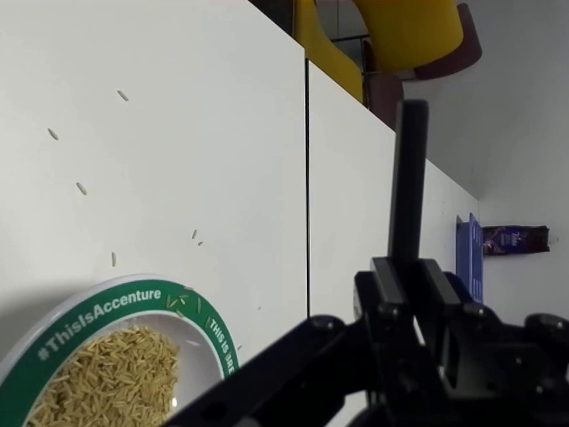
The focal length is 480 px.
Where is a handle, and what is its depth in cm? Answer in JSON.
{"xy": [409, 181], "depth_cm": 16.1}
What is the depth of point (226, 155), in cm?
38.8
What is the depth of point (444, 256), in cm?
115.1
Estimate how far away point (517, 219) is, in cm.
168.1
